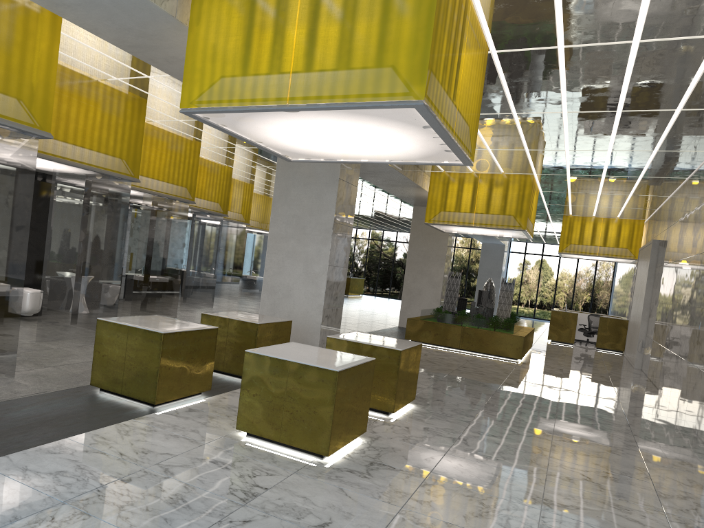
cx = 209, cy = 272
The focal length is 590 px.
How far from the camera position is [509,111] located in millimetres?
11868

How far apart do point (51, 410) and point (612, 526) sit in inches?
263

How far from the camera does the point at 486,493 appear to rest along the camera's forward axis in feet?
22.0

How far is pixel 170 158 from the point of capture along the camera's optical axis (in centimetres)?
1817

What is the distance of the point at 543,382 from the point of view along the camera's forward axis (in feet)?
49.8

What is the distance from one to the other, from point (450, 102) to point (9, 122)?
6030mm

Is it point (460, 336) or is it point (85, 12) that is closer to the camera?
point (85, 12)

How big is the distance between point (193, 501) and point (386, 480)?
2491mm

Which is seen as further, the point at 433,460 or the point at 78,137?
the point at 78,137

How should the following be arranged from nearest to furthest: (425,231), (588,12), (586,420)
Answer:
(588,12) < (586,420) < (425,231)

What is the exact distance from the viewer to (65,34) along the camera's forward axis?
34.4 feet

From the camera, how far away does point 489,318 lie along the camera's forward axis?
19.8 m

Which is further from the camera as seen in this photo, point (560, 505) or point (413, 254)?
point (413, 254)

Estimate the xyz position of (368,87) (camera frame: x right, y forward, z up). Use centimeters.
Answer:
(172, 629, 199)

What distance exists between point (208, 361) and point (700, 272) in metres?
11.4

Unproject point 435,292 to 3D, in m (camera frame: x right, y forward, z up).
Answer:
(9.74, 25.28, -0.84)

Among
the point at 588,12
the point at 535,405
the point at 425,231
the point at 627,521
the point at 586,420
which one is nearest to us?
the point at 627,521

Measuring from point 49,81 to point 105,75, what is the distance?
3.80 meters

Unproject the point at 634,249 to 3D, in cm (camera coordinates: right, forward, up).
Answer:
(1861, 2566, 104)

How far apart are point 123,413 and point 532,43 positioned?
7.90m

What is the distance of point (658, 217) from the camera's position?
21.7m

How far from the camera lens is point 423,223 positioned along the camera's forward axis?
25.6 meters

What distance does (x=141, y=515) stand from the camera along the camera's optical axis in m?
5.17
